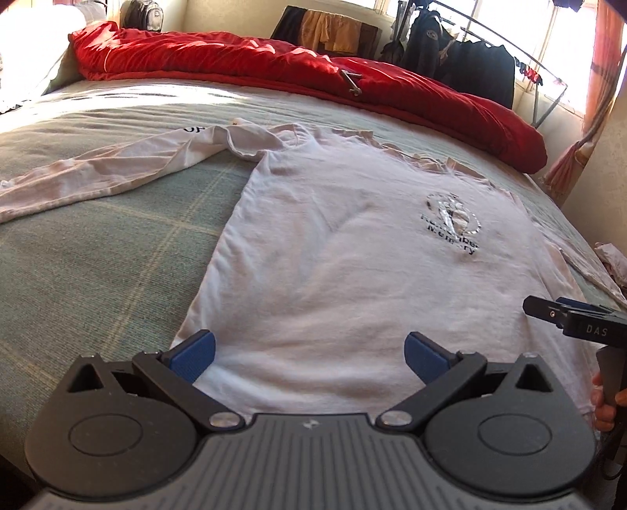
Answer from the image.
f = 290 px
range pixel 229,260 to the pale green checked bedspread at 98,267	9 centimeters
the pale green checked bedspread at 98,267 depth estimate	16 centimeters
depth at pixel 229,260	19 centimeters
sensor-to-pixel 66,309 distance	13 centimeters
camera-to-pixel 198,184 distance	25 centimeters
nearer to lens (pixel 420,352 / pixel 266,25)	pixel 420,352
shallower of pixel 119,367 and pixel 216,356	pixel 119,367
